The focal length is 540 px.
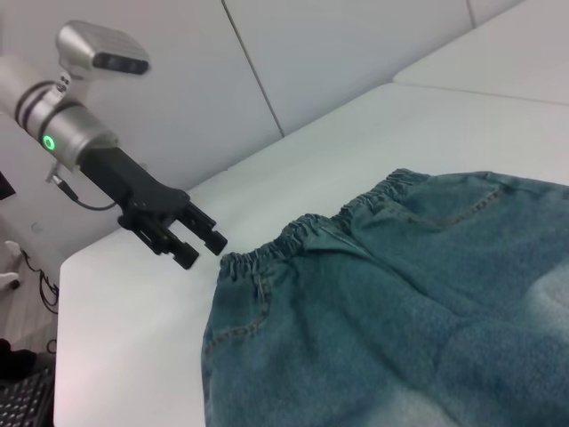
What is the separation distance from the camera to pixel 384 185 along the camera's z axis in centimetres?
54.2

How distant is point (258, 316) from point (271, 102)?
1.610 ft

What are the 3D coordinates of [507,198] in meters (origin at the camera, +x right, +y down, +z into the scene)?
(0.179, -0.013, 0.448)

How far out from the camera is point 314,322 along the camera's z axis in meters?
0.42

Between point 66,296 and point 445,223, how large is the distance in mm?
489

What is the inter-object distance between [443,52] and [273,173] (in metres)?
0.39

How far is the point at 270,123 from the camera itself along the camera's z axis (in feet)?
2.88

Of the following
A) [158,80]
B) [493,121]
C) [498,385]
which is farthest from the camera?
[158,80]

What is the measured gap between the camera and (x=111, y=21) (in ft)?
2.43

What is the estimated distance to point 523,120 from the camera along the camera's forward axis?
58.5cm

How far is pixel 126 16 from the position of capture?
745 millimetres

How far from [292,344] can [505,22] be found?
0.75m

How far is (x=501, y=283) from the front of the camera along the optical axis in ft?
1.22

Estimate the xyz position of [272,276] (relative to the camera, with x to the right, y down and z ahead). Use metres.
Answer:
(-0.017, 0.057, 0.497)

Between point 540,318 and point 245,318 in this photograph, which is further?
point 245,318

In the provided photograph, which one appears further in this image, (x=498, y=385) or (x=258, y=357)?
(x=258, y=357)

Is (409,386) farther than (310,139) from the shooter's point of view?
No

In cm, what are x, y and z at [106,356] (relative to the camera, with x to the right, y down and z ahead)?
(-17.8, 13.6, 52.4)

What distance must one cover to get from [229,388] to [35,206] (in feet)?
1.81

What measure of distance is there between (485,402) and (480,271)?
116 mm

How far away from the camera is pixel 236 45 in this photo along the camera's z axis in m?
0.81

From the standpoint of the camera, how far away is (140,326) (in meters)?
0.55

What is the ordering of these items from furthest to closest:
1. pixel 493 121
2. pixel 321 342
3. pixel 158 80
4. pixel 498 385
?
pixel 158 80 → pixel 493 121 → pixel 321 342 → pixel 498 385
